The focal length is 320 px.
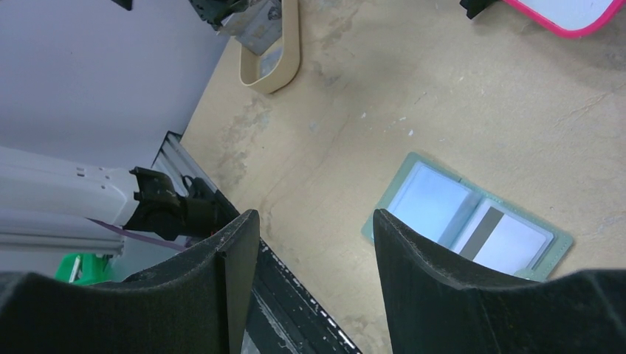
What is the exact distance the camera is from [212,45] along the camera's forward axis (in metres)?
0.697

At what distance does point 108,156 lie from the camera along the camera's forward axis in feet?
2.213

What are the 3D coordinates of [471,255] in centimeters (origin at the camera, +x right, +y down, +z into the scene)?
(13.9, 6.7, 29.1)

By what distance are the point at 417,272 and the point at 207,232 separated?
0.482 metres

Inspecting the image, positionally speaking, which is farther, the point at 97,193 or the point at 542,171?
the point at 97,193

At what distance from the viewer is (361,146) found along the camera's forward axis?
1.306 ft

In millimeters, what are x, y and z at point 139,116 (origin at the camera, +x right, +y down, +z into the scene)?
(-381, -139, 674)

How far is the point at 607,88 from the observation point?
0.848 ft

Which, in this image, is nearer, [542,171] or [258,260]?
[542,171]

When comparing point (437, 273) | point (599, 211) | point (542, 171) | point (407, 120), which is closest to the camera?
point (437, 273)

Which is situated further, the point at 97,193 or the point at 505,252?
the point at 97,193

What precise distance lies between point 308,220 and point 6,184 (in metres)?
0.327

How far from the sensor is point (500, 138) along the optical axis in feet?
0.987

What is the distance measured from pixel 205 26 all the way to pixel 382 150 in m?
0.517

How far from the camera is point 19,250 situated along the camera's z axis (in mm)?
628

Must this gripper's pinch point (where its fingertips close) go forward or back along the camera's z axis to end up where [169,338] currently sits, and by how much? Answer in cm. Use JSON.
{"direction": "back", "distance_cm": 8.9}

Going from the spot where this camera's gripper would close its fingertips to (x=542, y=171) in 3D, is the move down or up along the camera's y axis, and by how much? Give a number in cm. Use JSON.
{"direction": "up", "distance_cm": 2.5}

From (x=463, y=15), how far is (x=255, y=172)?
0.351 meters

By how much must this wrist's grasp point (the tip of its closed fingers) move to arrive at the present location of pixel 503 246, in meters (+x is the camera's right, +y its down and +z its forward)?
(0.162, 0.041, 0.127)

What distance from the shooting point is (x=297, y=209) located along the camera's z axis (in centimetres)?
44.5

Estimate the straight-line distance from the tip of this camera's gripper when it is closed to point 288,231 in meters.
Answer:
0.304

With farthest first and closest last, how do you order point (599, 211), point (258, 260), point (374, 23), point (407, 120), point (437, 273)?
point (258, 260) → point (374, 23) → point (407, 120) → point (599, 211) → point (437, 273)

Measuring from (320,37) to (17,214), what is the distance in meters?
0.657

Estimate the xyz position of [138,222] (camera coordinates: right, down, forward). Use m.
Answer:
(-0.243, 0.054, 0.428)

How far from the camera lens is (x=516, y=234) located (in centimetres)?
27.3

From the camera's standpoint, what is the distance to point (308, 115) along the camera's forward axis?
467 mm

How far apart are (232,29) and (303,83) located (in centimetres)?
14.9
